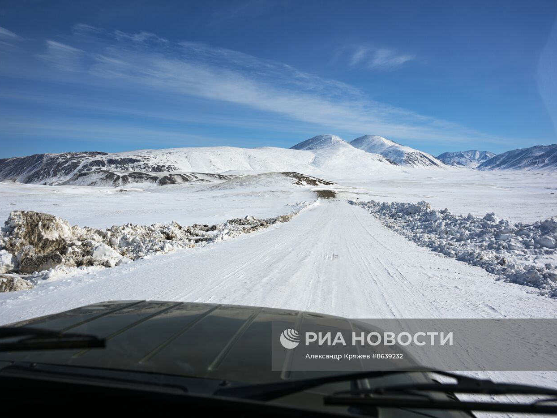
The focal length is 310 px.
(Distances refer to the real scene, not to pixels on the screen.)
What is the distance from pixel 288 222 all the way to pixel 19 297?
15089 millimetres

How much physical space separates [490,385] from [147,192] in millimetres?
70604

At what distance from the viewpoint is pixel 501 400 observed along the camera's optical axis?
125 inches

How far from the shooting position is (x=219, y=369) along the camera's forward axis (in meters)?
1.78

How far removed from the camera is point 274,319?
273cm

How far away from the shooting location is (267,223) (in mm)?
19458

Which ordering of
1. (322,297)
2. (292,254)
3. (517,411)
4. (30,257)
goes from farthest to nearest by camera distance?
(292,254) > (30,257) > (322,297) > (517,411)

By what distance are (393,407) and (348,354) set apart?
0.66 metres

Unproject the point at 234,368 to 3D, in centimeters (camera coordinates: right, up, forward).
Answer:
(-26, -95, 183)

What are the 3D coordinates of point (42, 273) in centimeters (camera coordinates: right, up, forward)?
(-560, -152, 714)

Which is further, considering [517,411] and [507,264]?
[507,264]

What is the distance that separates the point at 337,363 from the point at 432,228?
46.1 ft

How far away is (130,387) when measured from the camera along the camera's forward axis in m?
1.46

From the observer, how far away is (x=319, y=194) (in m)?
54.6

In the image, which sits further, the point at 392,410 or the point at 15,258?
the point at 15,258

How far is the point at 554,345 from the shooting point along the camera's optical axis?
14.4 feet

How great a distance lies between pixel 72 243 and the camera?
8.61 meters

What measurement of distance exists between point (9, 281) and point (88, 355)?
650 cm

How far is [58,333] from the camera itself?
1.80m

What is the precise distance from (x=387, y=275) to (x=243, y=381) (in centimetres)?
673

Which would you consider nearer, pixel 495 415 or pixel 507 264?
pixel 495 415

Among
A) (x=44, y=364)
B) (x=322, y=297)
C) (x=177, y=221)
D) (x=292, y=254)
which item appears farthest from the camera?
(x=177, y=221)

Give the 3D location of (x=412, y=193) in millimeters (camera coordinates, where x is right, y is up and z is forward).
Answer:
(27452, 3101, 63346)
